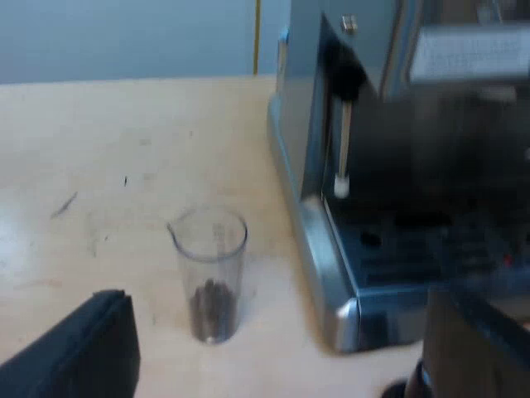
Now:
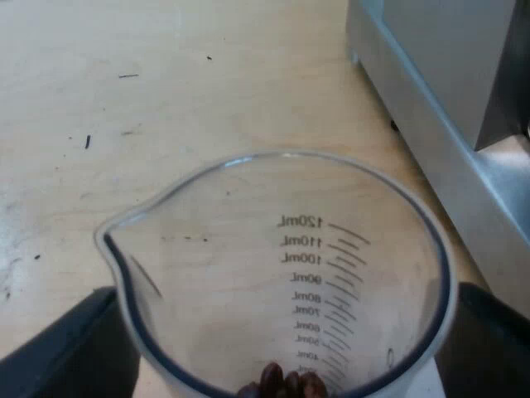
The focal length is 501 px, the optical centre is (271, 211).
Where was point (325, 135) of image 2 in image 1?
[249, 184]
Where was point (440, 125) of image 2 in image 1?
[291, 188]
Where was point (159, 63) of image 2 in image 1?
[162, 135]
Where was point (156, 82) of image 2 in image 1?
[161, 147]
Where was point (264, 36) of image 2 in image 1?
[223, 121]
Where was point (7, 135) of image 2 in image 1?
[81, 173]
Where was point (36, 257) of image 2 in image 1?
[105, 237]
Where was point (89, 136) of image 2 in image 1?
[125, 177]
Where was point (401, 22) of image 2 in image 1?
[283, 136]
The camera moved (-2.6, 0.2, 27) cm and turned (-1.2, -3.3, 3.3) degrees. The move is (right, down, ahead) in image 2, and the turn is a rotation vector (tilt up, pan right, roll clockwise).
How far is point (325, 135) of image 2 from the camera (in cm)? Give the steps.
Match in image 1: (249, 184)
Lens distortion: small
Corrected for the turn = (249, 184) rotated by (1.2, 3.3, -3.3) degrees = (276, 174)
Shift in x = 276 − 325 = -49 px
Pixels from centre = 276 − 271 = 5 px
Depth = (focal length × move right − pixels from centre × move ahead) / shift = (501 × (-2.6) − 5 × 27) / (-49) = (-1302.6 − 135) / (-49) = -1437.6 / (-49) = 29.3 cm
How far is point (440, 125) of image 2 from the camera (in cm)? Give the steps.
Match in image 1: (291, 188)
Lens distortion: small
Corrected for the turn = (291, 188) rotated by (1.2, 3.3, -3.3) degrees = (318, 175)
Shift in x = 318 − 440 = -122 px
Pixels from centre = 318 − 271 = 47 px
Depth = (focal length × move right − pixels from centre × move ahead) / shift = (501 × (-2.6) − 47 × 27) / (-122) = (-1302.6 − 1269) / (-122) = -2571.6 / (-122) = 21.1 cm
